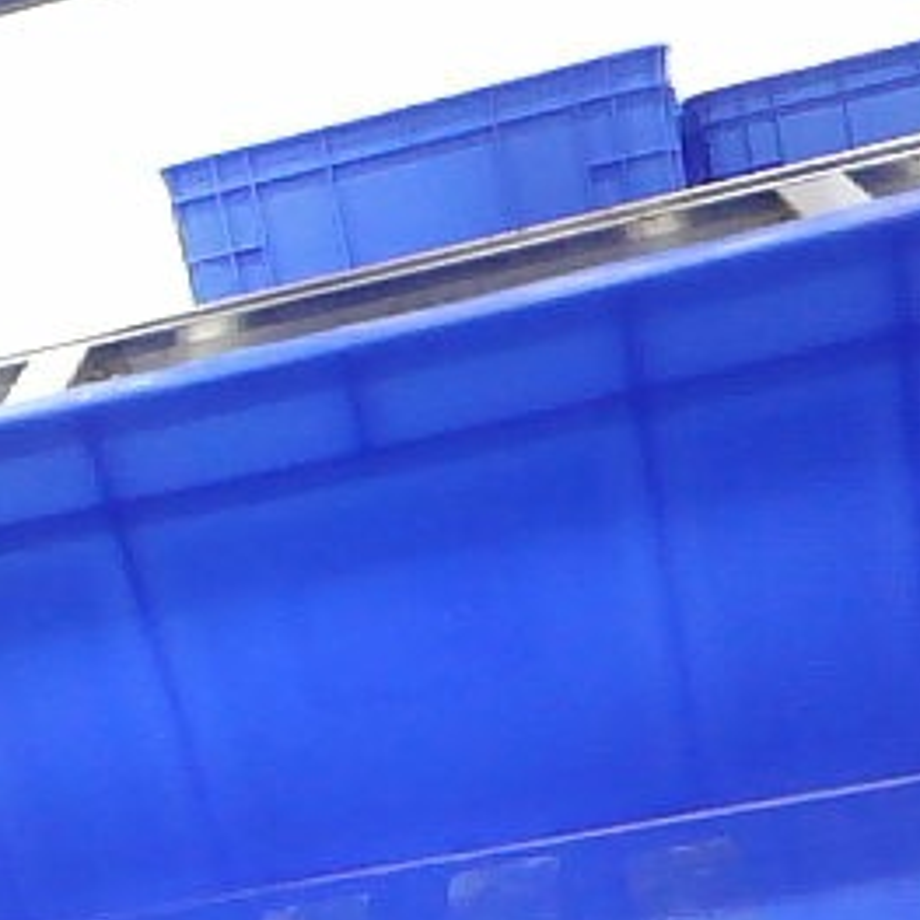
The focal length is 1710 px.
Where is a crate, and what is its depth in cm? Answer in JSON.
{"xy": [568, 141], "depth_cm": 126.4}
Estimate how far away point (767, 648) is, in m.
0.45
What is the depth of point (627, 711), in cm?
45.8
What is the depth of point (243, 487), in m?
0.44
